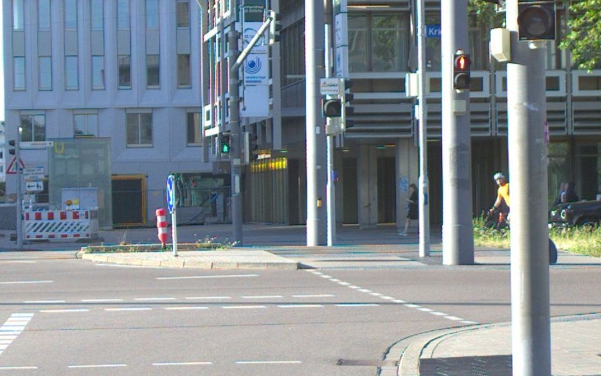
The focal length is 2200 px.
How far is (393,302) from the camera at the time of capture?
1049 inches

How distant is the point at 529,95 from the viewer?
70950mm

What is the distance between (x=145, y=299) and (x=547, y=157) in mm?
48975

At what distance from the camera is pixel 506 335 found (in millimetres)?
21075

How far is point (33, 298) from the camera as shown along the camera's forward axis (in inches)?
1093

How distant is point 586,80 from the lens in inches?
2802

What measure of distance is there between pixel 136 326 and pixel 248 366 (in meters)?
5.38

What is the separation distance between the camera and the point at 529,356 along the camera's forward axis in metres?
18.7

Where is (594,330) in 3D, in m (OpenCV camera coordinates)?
(2.90, 1.39, 21.76)

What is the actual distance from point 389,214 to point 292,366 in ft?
202

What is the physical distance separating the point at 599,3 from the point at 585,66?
82.3 inches

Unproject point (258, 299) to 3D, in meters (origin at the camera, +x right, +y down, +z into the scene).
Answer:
(-0.52, 1.38, 27.38)

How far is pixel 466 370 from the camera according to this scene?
57.6ft

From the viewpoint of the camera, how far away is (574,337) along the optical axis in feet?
67.8

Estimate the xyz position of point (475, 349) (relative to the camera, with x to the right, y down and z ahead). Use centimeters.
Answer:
(155, 141, 1943)

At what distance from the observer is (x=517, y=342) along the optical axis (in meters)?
20.1

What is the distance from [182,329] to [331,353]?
13.0 ft

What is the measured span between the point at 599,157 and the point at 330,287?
4686cm
